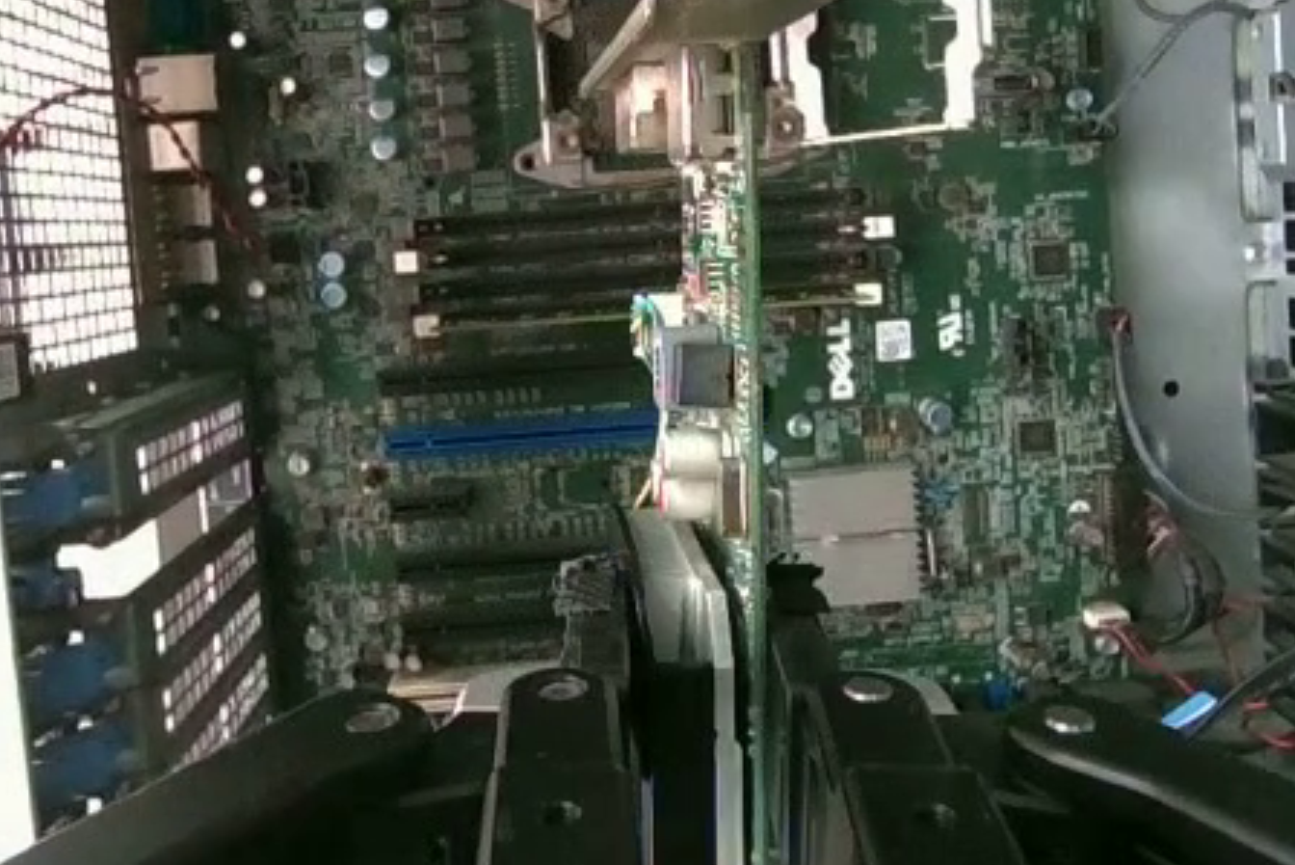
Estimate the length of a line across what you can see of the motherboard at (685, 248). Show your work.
Real span ~ 27.9 cm
Endpoints: (253, 267), (1105, 231)
Span in the image = sqrt((1105 - 253)**2 + (267 - 231)**2) = 853 px
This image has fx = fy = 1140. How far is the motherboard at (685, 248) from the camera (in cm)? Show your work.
Distance from the camera = focal length * real span / span in the image = 1140 * 27.9 / 853 = 37.3 cm
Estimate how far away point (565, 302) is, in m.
0.368
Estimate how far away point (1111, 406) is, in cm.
37.8
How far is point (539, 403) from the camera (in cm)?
37.2
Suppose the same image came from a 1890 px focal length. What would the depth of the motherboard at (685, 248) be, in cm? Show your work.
Distance from the camera = focal length * real span / span in the image = 1890 * 27.9 / 853 = 61.8 cm
